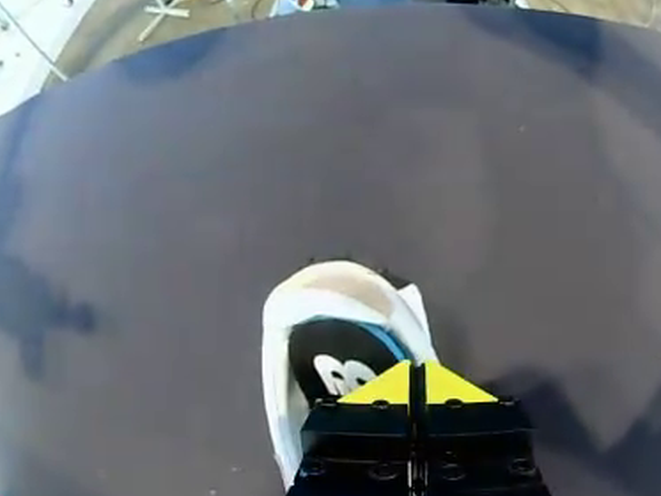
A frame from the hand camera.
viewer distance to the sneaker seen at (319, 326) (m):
0.150
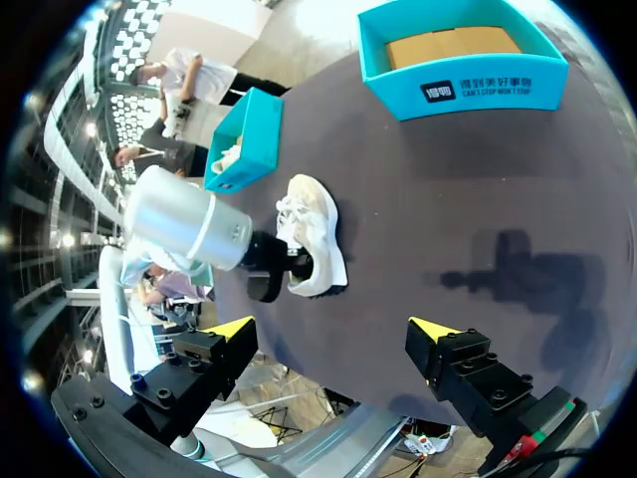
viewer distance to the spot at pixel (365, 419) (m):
0.602
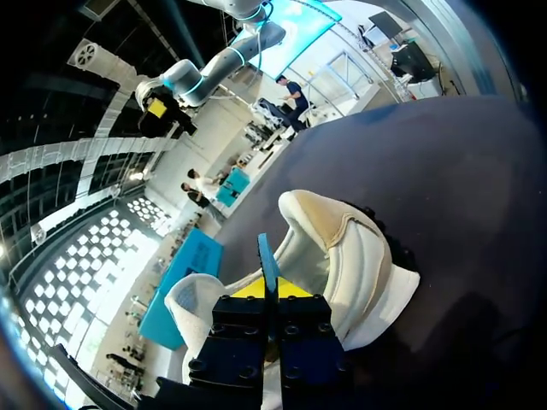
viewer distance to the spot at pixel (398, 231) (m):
0.147
